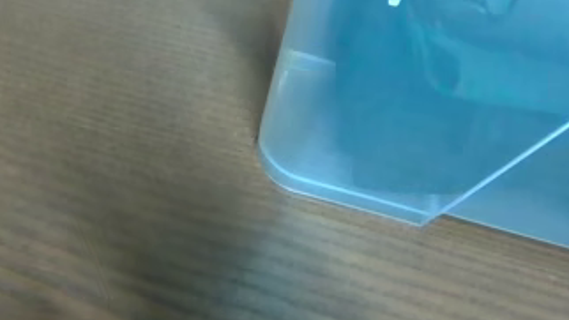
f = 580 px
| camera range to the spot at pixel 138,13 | 11 in |
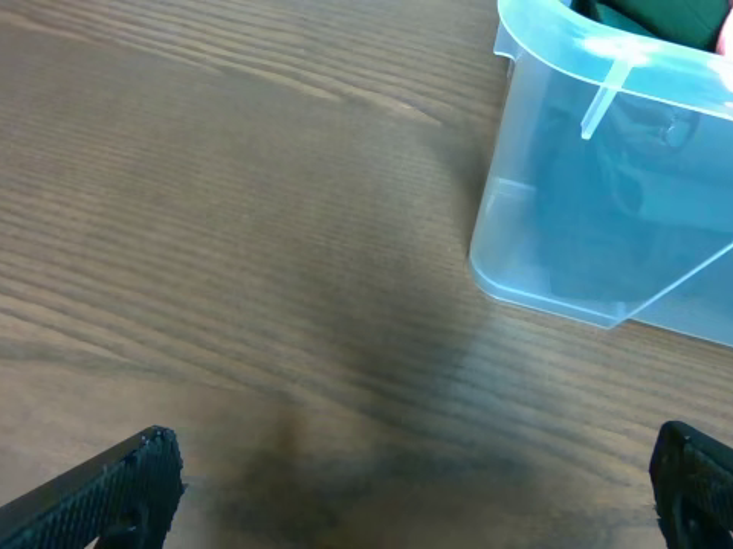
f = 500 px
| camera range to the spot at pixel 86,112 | 11 in |
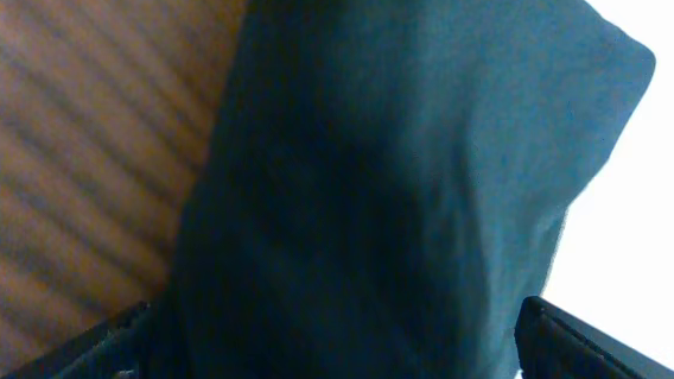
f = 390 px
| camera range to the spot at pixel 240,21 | 4 in |
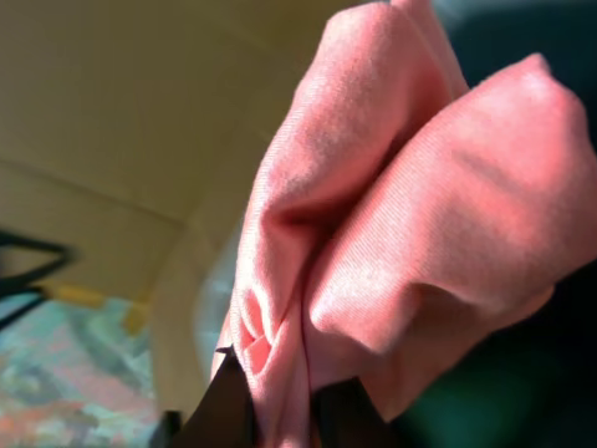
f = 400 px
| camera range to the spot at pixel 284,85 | 24 in |
